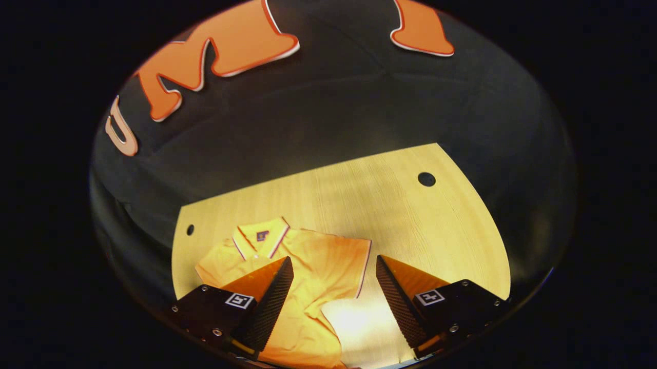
Along the viewing direction, how far away is the surface at column 405, row 210? Tell me briefly.
Around 0.358 meters.

Tell me the distance between the camera and the surface at column 302, row 298. Tell me briefly.
Looks like 0.271 meters.

Of the surface at column 372, row 101 and the surface at column 285, row 144, which one is farther from the camera? Answer in a sentence.
The farther one is the surface at column 285, row 144.

For this image, determine the depth of the surface at column 356, row 311. Tell me briefly.
About 0.235 meters.

